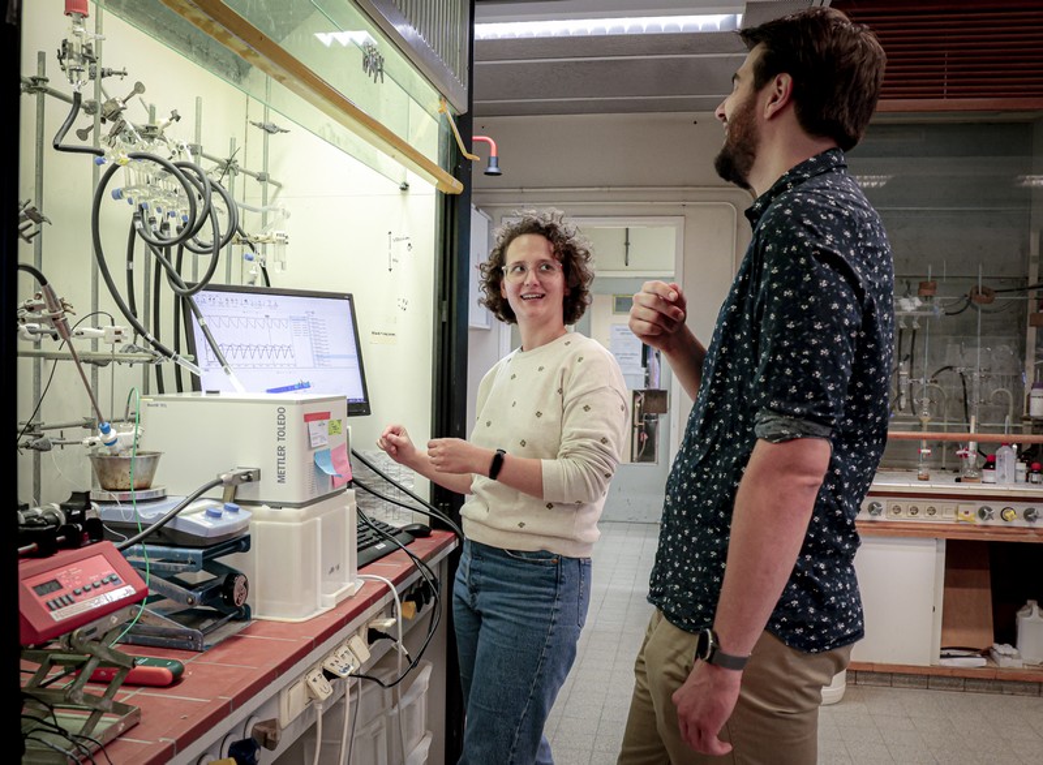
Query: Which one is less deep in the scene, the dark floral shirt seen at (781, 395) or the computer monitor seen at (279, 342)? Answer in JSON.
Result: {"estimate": "dark floral shirt"}
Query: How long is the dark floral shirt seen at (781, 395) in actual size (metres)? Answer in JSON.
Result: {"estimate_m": 0.76}
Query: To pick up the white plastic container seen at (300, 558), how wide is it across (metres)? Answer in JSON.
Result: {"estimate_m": 0.24}
